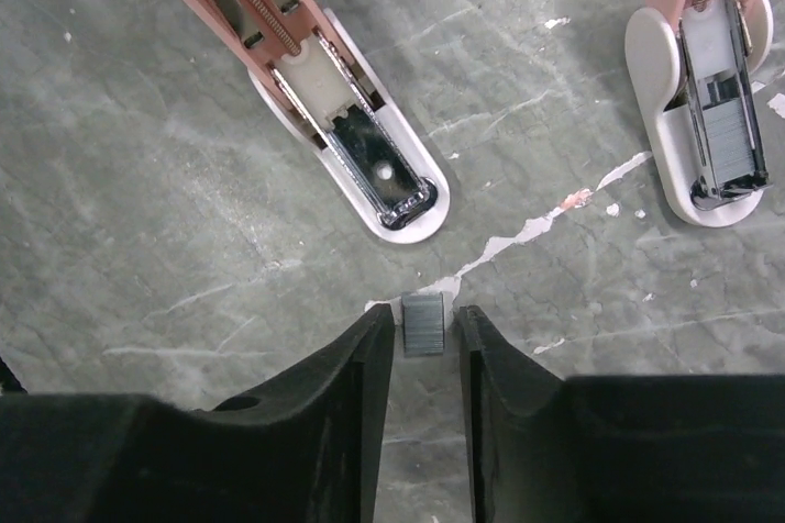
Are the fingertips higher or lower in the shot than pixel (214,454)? The fingertips are higher in the shot.
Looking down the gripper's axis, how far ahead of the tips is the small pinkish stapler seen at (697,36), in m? 0.042 m in the pointing direction.
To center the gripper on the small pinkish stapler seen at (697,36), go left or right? Right, I think.
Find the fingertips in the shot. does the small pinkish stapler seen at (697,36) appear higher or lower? In the shot, the small pinkish stapler seen at (697,36) appears higher than the fingertips.
